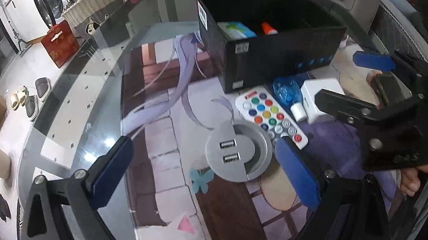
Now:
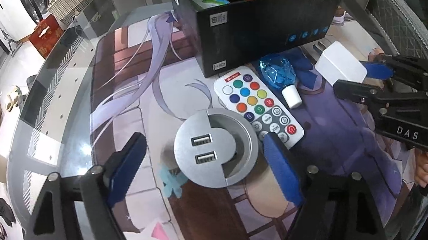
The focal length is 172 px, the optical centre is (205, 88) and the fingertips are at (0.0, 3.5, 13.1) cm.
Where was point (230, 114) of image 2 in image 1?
[251, 125]
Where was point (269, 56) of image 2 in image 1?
[281, 79]
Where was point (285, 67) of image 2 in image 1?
[293, 88]
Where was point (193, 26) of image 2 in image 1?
[221, 52]
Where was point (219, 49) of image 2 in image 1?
[240, 72]
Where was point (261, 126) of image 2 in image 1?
[273, 135]
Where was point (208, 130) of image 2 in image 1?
[233, 136]
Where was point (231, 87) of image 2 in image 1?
[250, 103]
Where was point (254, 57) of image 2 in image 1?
[268, 79]
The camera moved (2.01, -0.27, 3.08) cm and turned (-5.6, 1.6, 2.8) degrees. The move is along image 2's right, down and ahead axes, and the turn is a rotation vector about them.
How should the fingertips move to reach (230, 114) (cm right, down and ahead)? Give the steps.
Same point in image 1: (251, 125)
Lens distortion: too large to triangulate
Estimated depth ≈ 12.5 cm
Right of the camera = (x - centre x) × depth / focal length = (230 - 205) × 12.5 / 172 = 1.8 cm
Down from the camera = (y - centre y) × depth / focal length = (114 - 88) × 12.5 / 172 = 1.9 cm
Offset = (right, down, depth) - fingertips = (1.8, 1.9, 12.5) - (0.0, 3.5, 13.1) = (1.8, -1.6, -0.6) cm
Is that point where the fingertips would close? maybe
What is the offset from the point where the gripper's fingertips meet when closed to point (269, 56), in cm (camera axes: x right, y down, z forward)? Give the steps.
Same point in image 1: (281, 79)
Lens distortion: small
With the camera's turn undone = (281, 79) rotated by (5.6, -1.6, -2.8) degrees = (275, 59)
Shift in x = 275 - 269 = 6 px, too small to triangulate
Estimated depth ≈ 16.1 cm
Right of the camera ≈ 6.4 cm
Down from the camera ≈ -3.2 cm
Offset = (right, down, depth) - fingertips = (6.4, -3.2, 16.1) - (0.0, 3.5, 13.1) = (6.4, -6.7, 3.0) cm
Is that point where the fingertips would close? no
